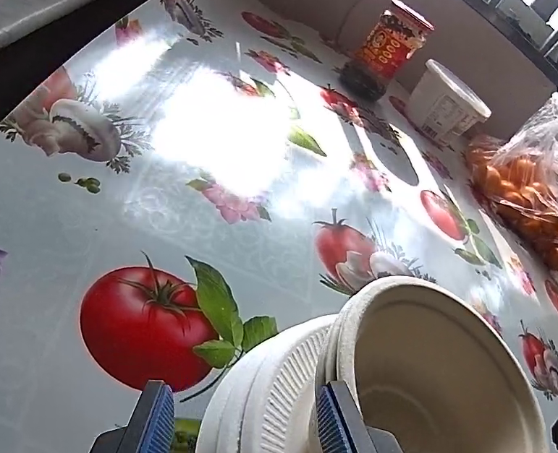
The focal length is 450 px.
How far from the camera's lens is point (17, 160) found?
0.216 meters

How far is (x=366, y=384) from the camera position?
0.634ft

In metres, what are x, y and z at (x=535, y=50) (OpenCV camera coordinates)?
(0.492, -0.349, 0.702)

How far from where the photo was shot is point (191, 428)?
0.176 meters

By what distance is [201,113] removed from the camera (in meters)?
0.340

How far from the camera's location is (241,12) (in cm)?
57.3

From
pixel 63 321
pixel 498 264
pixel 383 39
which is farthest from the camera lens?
pixel 383 39

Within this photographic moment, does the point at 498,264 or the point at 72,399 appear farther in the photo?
the point at 498,264

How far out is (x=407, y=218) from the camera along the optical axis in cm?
40.3

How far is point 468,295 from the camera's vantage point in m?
0.377

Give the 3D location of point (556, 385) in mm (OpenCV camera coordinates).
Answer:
(295, 154, 377)

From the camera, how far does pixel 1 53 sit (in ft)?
1.115

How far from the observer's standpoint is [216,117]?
0.348 metres

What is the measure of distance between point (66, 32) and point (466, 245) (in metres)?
0.507

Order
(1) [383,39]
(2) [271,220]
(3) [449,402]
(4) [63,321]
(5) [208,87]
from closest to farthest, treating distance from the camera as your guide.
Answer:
1. (4) [63,321]
2. (3) [449,402]
3. (2) [271,220]
4. (5) [208,87]
5. (1) [383,39]

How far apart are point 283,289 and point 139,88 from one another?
0.632 ft

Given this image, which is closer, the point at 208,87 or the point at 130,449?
the point at 130,449

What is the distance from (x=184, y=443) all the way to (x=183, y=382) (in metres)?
0.029

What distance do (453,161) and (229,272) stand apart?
481 mm

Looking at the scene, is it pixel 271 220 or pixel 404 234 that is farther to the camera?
pixel 404 234

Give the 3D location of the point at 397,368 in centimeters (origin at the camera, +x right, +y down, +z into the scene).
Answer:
(5.8, 6.6, 20.0)

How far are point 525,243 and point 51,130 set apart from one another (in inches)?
23.70

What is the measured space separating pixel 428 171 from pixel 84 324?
0.443 meters
